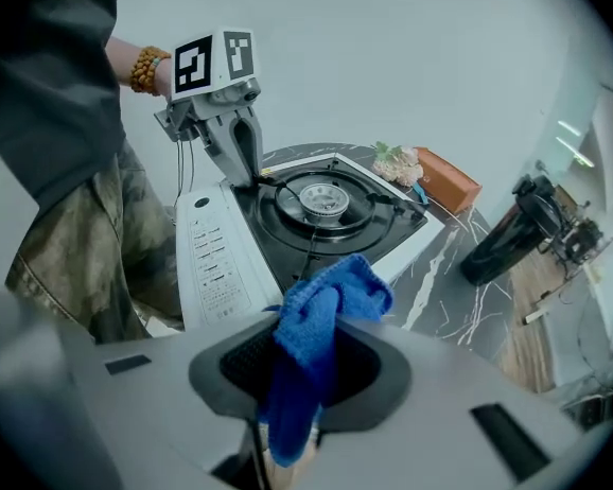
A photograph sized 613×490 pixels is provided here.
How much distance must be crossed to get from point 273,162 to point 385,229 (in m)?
0.41

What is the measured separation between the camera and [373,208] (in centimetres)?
19.6

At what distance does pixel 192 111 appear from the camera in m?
0.11

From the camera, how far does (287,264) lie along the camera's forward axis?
15.0 centimetres

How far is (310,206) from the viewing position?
201mm

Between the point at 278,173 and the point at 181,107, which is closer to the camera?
the point at 181,107

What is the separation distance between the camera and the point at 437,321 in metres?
0.19

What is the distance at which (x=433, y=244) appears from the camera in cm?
27.5

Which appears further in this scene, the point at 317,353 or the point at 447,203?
the point at 447,203

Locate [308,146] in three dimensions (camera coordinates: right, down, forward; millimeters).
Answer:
(7, -371, 541)

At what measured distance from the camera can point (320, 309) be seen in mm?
92

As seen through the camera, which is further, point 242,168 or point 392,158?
point 392,158

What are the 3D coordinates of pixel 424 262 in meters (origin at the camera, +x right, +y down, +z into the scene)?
(0.212, 0.034, 0.249)

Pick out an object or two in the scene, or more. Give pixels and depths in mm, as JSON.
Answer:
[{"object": "blue cloth", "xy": [331, 291], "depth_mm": 103}]

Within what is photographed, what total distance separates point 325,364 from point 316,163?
0.29 meters

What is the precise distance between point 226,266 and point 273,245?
5.1cm

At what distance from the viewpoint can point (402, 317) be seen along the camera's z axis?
0.19 metres

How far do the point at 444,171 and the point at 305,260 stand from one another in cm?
50.1
